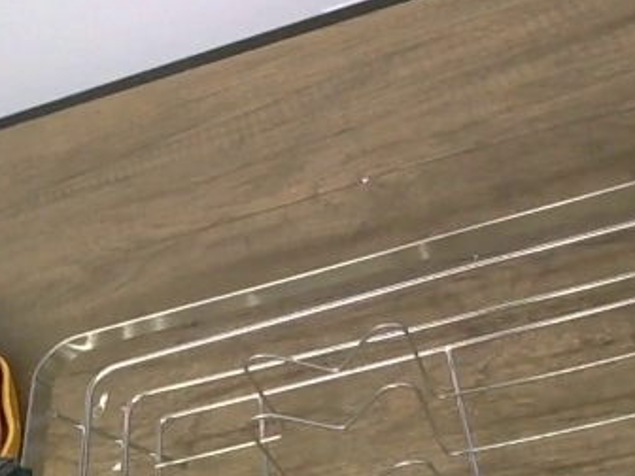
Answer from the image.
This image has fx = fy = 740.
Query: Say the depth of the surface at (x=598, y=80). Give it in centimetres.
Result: 49 cm
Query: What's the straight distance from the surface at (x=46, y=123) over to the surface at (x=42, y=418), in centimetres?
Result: 36 cm
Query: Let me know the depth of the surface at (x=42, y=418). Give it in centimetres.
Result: 36 cm
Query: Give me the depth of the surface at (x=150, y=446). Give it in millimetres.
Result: 450 mm
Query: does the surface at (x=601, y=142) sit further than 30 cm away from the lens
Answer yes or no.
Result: Yes
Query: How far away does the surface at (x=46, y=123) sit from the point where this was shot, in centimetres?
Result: 65 cm
